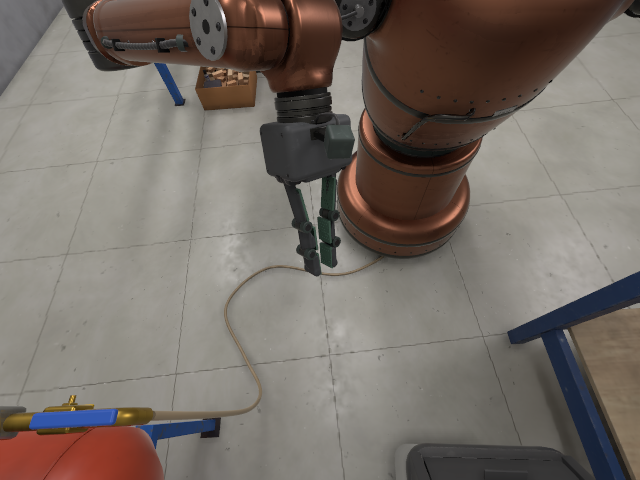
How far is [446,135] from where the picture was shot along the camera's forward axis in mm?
707

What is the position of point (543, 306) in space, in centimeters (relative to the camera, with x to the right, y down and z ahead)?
(81.7, 24.3, 112.6)

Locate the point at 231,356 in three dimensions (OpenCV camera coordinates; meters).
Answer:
(-0.317, 0.417, 1.101)

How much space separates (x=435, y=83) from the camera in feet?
1.787

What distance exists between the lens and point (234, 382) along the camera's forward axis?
3.476 feet

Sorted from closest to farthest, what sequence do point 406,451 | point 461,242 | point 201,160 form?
1. point 406,451
2. point 461,242
3. point 201,160

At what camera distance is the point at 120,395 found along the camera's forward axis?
105.9 cm

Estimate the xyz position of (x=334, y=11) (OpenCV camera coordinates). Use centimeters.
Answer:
(1.4, -22.2, 29.9)

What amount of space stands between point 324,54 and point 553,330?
0.971m

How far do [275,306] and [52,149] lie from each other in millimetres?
1560

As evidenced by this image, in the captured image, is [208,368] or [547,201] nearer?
[208,368]

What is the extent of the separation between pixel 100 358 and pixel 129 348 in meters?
0.104

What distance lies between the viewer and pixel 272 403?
1.022m

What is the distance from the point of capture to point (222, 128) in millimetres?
1676

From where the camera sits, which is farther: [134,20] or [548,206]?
[548,206]

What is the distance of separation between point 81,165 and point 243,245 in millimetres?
1039

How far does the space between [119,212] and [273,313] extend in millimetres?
904

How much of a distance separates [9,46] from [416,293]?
2924mm

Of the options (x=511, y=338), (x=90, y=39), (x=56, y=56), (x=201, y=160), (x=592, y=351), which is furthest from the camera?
(x=56, y=56)

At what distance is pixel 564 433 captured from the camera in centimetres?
94.0

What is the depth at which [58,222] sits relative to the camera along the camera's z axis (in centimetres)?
143.0

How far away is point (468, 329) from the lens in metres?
1.101

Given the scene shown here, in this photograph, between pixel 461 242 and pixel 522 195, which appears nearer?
pixel 461 242
